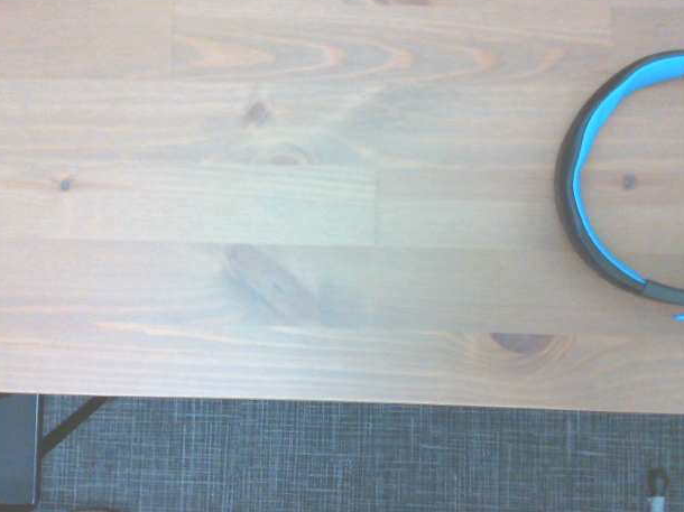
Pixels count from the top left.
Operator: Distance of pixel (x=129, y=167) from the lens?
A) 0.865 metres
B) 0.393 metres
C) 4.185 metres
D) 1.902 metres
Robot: B) 0.393 metres
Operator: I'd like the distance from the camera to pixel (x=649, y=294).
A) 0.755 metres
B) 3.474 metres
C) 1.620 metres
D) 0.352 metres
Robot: D) 0.352 metres
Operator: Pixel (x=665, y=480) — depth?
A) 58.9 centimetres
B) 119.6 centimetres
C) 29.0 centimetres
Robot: B) 119.6 centimetres
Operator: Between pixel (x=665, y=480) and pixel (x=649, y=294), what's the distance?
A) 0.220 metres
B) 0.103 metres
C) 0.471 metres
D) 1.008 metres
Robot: D) 1.008 metres
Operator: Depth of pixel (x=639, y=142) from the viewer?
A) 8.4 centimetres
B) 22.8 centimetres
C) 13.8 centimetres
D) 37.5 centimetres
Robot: D) 37.5 centimetres
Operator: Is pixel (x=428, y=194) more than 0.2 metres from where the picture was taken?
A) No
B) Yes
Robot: B) Yes
